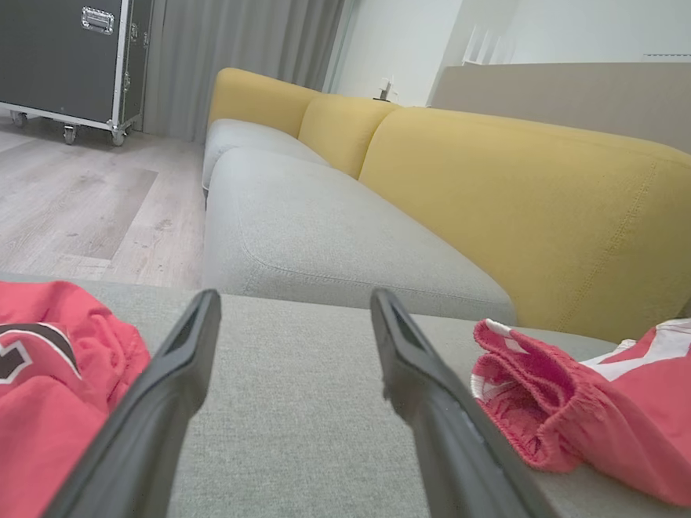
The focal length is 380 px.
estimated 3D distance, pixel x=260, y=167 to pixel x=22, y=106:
1810mm
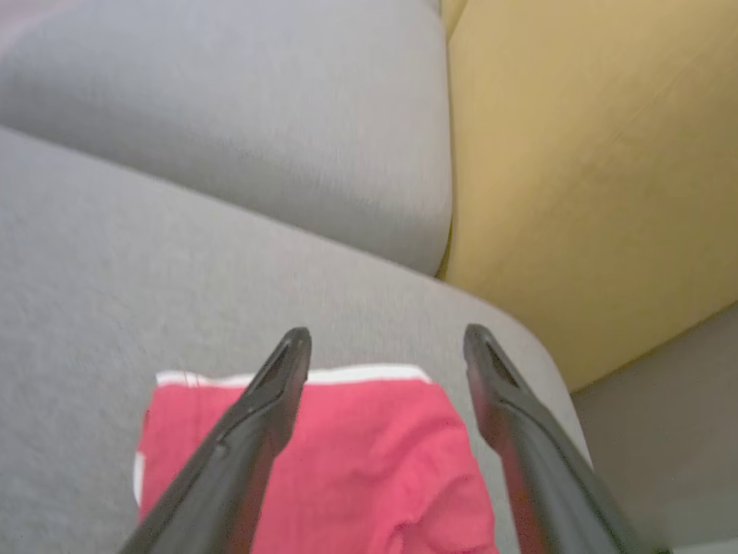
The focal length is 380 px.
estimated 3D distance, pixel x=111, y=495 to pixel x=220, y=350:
83mm
